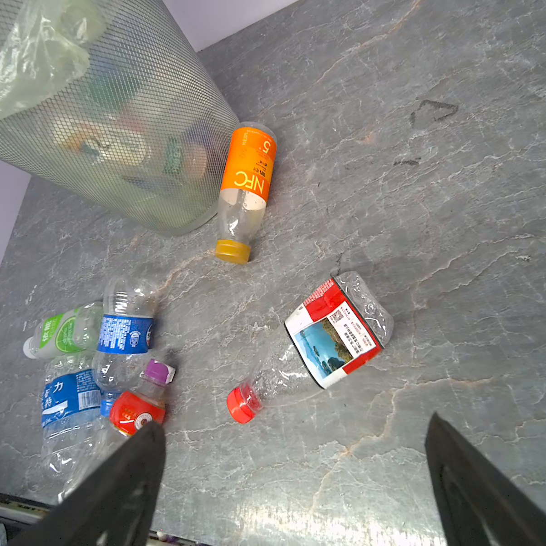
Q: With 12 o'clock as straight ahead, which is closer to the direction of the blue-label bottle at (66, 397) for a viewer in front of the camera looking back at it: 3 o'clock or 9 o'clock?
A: 3 o'clock
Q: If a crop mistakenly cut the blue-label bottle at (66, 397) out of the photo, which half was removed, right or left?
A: left
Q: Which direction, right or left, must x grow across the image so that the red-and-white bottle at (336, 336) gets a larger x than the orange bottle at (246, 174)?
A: right
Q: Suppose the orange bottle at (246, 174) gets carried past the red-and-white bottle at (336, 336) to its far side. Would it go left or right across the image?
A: right
